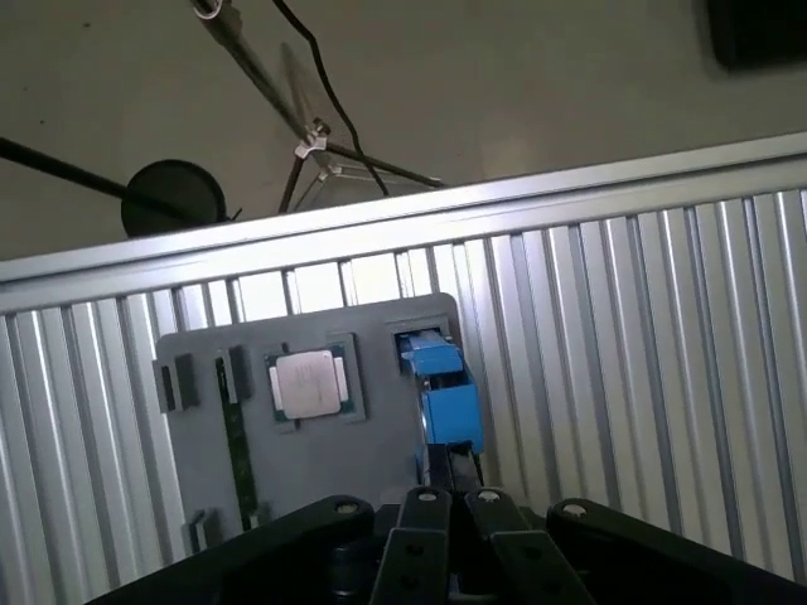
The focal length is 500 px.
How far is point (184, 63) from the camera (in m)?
1.14
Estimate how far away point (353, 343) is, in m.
0.33
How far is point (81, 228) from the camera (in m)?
1.14
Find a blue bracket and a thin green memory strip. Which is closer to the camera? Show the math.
Blue bracket: at (449, 396), depth ≈ 18.8 cm
Thin green memory strip: at (233, 416), depth ≈ 32.3 cm
Compare the depths: 18.8 < 32.3
Answer: blue bracket
